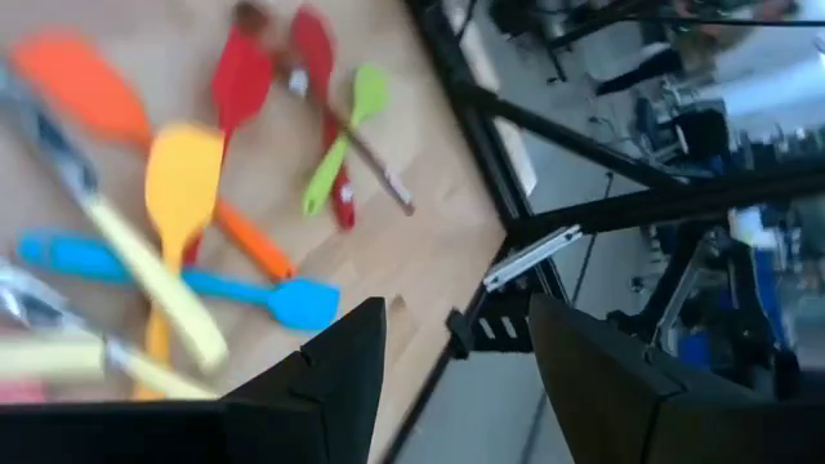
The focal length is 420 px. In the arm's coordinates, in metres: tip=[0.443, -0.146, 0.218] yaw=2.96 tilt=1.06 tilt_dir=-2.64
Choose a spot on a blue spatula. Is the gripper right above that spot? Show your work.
Blue spatula: pixel (299, 302)
Spot straight below the gripper: (125, 323)
Error right in the picture ≈ 0.112 m
Error up in the picture ≈ 0.018 m
Picture right, in the arm's axes = (cos(yaw), sin(yaw)) = (cos(2.96), sin(2.96)) = (-0.984, 0.181)
Picture up, in the arm's axes = (-sin(yaw), cos(yaw)) = (-0.181, -0.984)
Move = error right × picture right + error up × picture up = 0.112 × (-0.984, 0.181) + 0.018 × (-0.181, -0.984) = (-0.113, 0.003) m
Goal = tip + move = (0.443, -0.146) + (-0.113, 0.003) = (0.330, -0.143) m
Length of the move = √((-0.113)² + 0.003²) = 0.113 m
Lined up (within 0.02 m)? 0.113 ≥ 0.02, so no
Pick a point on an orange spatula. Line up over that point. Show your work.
Orange spatula: pixel (56, 58)
Spot straight below the gripper: (125, 323)
Error right in the picture ≈ -0.051 m
Error up in the picture ≈ 0.141 m
Picture right, in the arm's axes = (cos(yaw), sin(yaw)) = (cos(2.96), sin(2.96)) = (-0.984, 0.181)
Picture up, in the arm's axes = (-sin(yaw), cos(yaw)) = (-0.181, -0.984)
Move = error right × picture right + error up × picture up = -0.051 × (-0.984, 0.181) + 0.141 × (-0.181, -0.984) = (0.025, -0.148) m
Goal = tip + move = (0.443, -0.146) + (0.025, -0.148) = (0.468, -0.294) m
Length of the move = √(0.025² + (-0.148)²) = 0.150 m
Lined up to begin with (within 0.02 m)? 0.150 ≥ 0.02, so no
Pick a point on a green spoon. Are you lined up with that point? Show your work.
Green spoon: pixel (370, 92)
Spot straight below the gripper: (125, 323)
Error right in the picture ≈ 0.177 m
Error up in the picture ≈ 0.228 m
Picture right, in the arm's axes = (cos(yaw), sin(yaw)) = (cos(2.96), sin(2.96)) = (-0.984, 0.181)
Picture up, in the arm's axes = (-sin(yaw), cos(yaw)) = (-0.181, -0.984)
Move = error right × picture right + error up × picture up = 0.177 × (-0.984, 0.181) + 0.228 × (-0.181, -0.984) = (-0.215, -0.192) m
Goal = tip + move = (0.443, -0.146) + (-0.215, -0.192) = (0.228, -0.338) m
Length of the move = √((-0.215)² + (-0.192)²) = 0.288 m
Lined up (within 0.02 m)? 0.288 ≥ 0.02, so no
